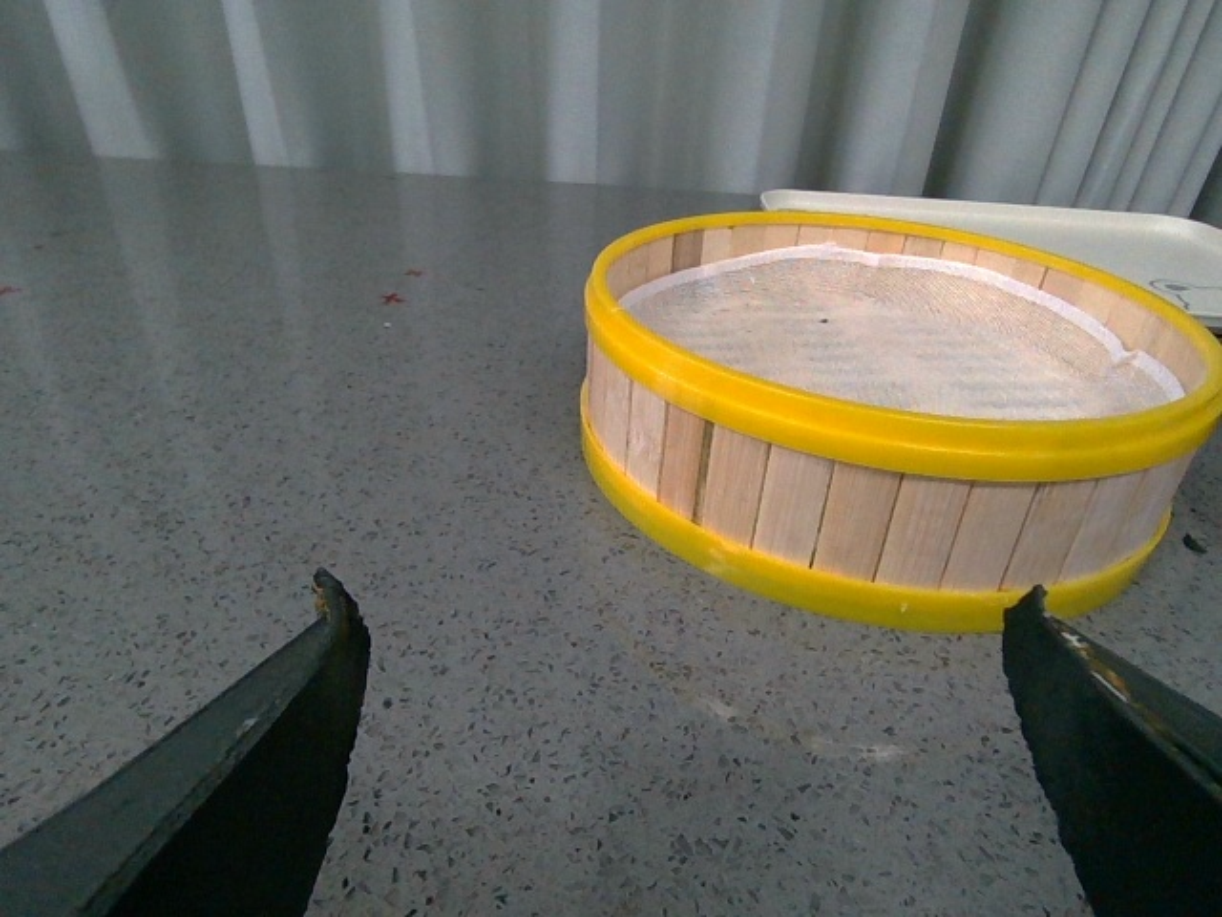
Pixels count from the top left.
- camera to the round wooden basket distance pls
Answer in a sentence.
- The image puts the round wooden basket at a depth of 8.1 inches.
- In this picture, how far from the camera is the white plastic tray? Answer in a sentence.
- The image puts the white plastic tray at a depth of 23.7 inches.
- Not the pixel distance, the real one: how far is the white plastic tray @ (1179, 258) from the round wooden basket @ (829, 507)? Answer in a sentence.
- The round wooden basket @ (829, 507) lies at a distance from the white plastic tray @ (1179, 258) of about 23.1 inches.
